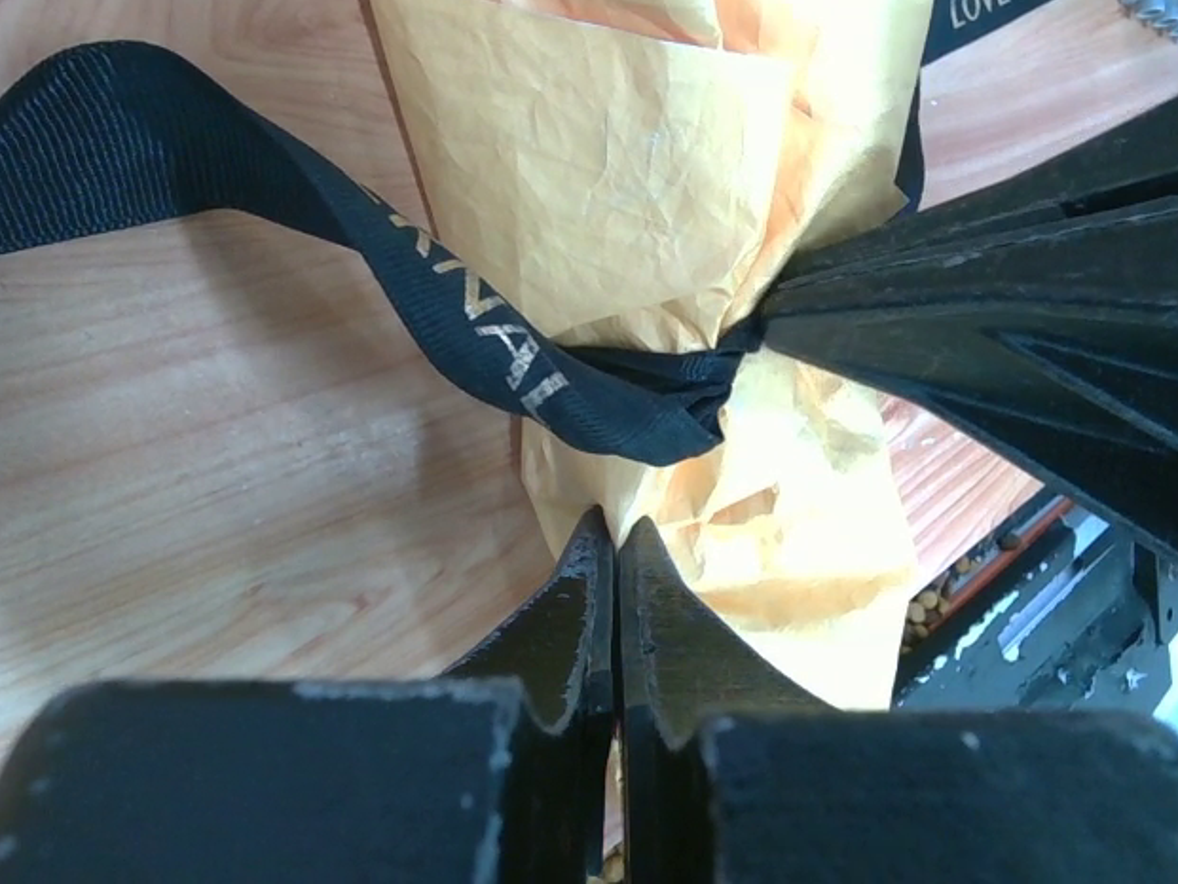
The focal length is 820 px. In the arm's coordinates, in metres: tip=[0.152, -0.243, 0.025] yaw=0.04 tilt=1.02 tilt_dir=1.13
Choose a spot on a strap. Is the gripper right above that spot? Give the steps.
Strap: at (116, 145)
Going straight down, the gripper lands at: (558, 519)
Offset right in the picture ≈ -0.077 m
Offset up in the picture ≈ 0.057 m
Picture right, in the arm's axes = (cos(yaw), sin(yaw)) = (cos(0.04), sin(0.04)) = (0.999, 0.040)
Picture up, in the arm's axes = (-sin(yaw), cos(yaw)) = (-0.040, 0.999)
Move = offset right * picture right + offset up * picture up = -0.077 * (0.999, 0.040) + 0.057 * (-0.040, 0.999) = (-0.079, 0.054) m
Target = tip + move = (0.152, -0.243) + (-0.079, 0.054) = (0.073, -0.189) m
Length of the move = sqrt((-0.079)^2 + 0.054^2) = 0.096 m
Lined up (within 0.02 m)? 0.096 >= 0.02, so no
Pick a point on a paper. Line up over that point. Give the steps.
Paper: at (659, 116)
Going straight down, the gripper lands at: (558, 519)
Offset right in the picture ≈ -0.021 m, after correcting for the viewing angle (in raw pixels, the point is right of the landing spot)
Offset up in the picture ≈ 0.061 m
Picture right, in the arm's axes = (cos(yaw), sin(yaw)) = (cos(0.04), sin(0.04)) = (0.999, 0.040)
Picture up, in the arm's axes = (-sin(yaw), cos(yaw)) = (-0.040, 0.999)
Move = offset right * picture right + offset up * picture up = -0.021 * (0.999, 0.040) + 0.061 * (-0.040, 0.999) = (-0.023, 0.060) m
Target = tip + move = (0.152, -0.243) + (-0.023, 0.060) = (0.129, -0.183) m
Length of the move = sqrt((-0.023)^2 + 0.060^2) = 0.064 m
Lined up already (within 0.02 m)? 0.064 >= 0.02, so no
